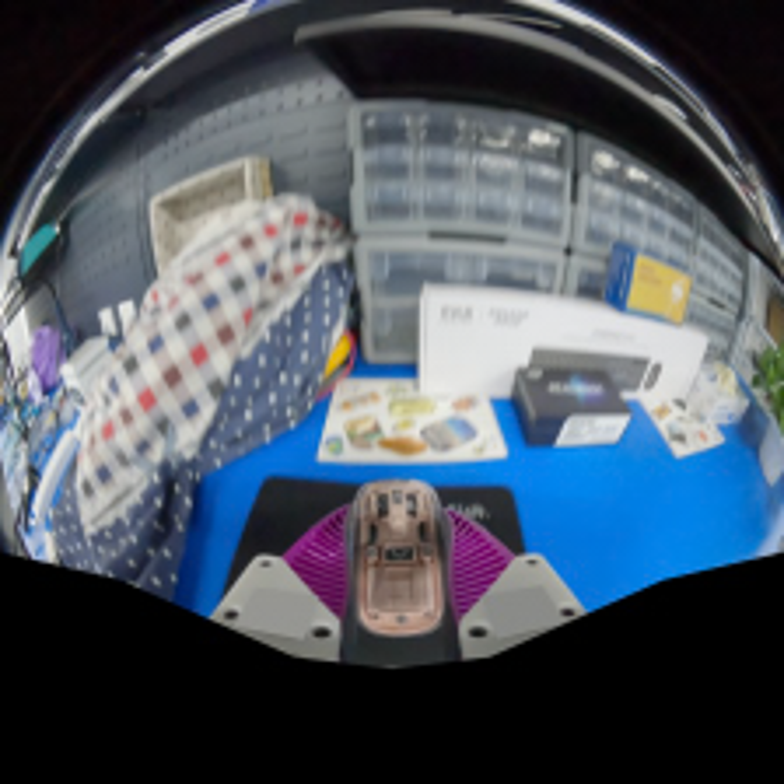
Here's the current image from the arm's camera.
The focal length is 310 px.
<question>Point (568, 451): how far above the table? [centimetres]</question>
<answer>0.0 cm.</answer>
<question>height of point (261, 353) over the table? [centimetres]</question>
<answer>10.6 cm.</answer>
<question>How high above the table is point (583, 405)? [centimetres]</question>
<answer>5.1 cm.</answer>
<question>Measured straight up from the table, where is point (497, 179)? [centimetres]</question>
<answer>28.5 cm.</answer>
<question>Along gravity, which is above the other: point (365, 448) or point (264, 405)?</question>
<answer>Point (264, 405).</answer>
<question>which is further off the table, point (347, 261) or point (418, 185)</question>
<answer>Point (418, 185).</answer>
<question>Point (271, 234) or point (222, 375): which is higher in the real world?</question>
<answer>Point (271, 234).</answer>
